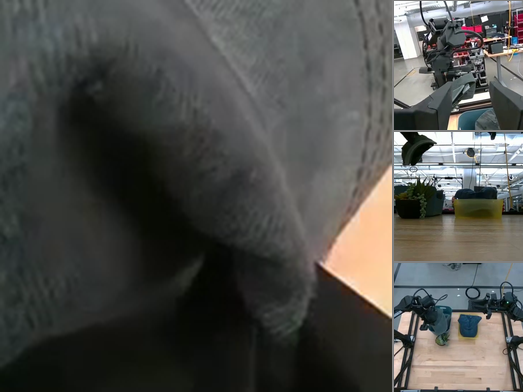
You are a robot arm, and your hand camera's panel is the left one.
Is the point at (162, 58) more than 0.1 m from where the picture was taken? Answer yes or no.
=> no
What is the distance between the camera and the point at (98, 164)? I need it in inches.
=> 3.2 in
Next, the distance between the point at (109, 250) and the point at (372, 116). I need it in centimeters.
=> 5.4 cm
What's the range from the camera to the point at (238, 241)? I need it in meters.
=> 0.087 m
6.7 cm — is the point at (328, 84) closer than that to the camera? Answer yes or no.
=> no
